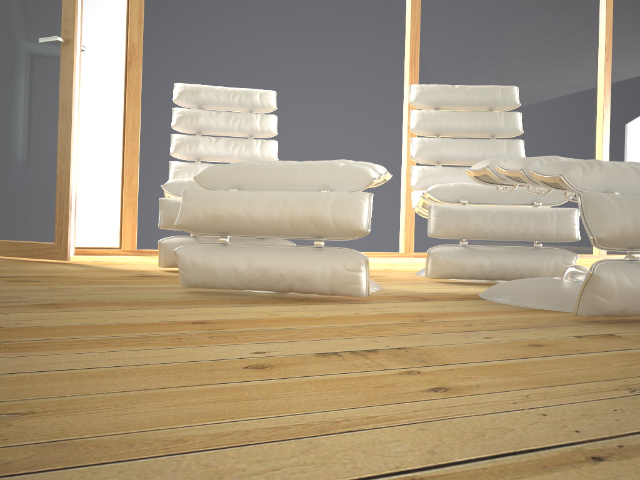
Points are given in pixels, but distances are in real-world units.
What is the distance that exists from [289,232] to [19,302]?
686mm

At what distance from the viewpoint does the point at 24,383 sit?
68cm

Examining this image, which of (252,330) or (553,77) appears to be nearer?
(252,330)

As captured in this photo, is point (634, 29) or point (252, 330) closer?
point (252, 330)

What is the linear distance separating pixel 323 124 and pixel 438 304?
2.37 meters

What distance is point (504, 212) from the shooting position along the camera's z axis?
2.08 metres

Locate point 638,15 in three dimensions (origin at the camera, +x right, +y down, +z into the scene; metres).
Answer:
(2.77, -1.80, 4.81)

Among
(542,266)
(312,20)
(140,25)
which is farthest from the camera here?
(312,20)

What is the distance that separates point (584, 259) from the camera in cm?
441

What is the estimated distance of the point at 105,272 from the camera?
2.16 metres

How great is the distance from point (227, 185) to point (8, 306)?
669 mm

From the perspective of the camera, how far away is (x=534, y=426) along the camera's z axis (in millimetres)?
581

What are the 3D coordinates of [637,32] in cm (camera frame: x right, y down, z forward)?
(275, -165, 481)

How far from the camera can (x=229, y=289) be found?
1576mm

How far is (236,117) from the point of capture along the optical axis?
3.00m

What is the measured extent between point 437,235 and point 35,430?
1735 millimetres

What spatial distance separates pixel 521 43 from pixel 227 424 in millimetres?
4424

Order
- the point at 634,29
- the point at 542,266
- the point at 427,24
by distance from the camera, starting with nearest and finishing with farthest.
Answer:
the point at 542,266
the point at 427,24
the point at 634,29

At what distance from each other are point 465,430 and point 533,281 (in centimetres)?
120

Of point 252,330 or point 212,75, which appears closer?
point 252,330

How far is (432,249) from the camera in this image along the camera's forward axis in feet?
6.98

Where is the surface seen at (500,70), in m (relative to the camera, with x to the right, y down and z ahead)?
(1.39, -1.17, 4.25)

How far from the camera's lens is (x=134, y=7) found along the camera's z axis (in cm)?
322
